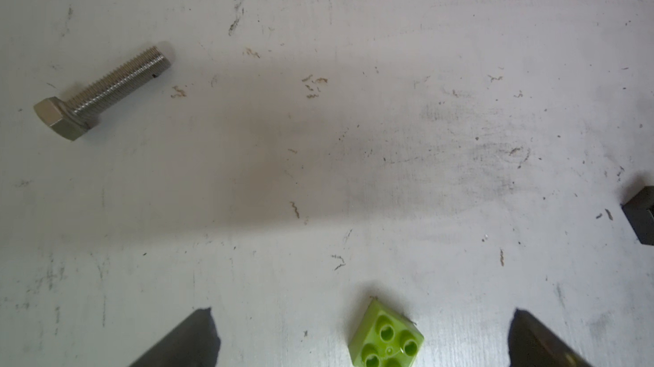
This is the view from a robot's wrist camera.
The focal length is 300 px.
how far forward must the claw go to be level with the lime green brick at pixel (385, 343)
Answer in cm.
Around 4.3 cm.
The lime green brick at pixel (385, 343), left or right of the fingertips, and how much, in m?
Right 0.013 m.
